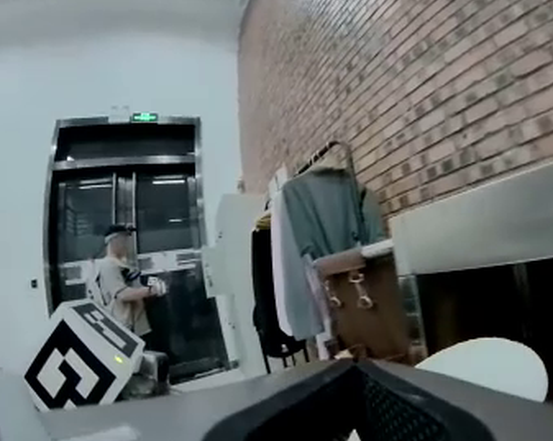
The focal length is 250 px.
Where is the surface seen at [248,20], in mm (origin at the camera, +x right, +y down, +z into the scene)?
(-613, -2993, 3372)

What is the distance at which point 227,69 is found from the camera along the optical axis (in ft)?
12.386

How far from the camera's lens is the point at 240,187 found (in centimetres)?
250.3

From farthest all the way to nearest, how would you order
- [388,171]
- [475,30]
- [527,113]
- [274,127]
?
[274,127], [388,171], [475,30], [527,113]

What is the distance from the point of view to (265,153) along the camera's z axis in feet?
8.158

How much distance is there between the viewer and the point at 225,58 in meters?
3.812

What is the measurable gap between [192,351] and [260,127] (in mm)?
2708

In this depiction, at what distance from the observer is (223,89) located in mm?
3690

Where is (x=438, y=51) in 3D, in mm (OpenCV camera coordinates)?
(522, -627, 663)

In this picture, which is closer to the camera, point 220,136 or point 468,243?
point 468,243

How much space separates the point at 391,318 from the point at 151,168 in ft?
11.512

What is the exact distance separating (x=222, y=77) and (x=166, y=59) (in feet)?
2.878

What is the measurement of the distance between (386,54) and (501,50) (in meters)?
0.530

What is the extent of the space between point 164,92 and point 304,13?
243.6 cm

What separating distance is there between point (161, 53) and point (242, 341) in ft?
13.191

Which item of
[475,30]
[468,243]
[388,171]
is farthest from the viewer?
[388,171]

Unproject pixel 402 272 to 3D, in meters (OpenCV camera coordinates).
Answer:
(0.156, 0.067, 0.278)

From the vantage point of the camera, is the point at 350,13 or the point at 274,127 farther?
the point at 274,127

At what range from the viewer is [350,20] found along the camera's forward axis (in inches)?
44.68

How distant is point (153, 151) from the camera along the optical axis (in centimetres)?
331.9

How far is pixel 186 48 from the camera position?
11.810ft

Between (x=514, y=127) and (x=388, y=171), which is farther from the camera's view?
(x=388, y=171)

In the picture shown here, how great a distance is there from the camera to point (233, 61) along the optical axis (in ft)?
12.626
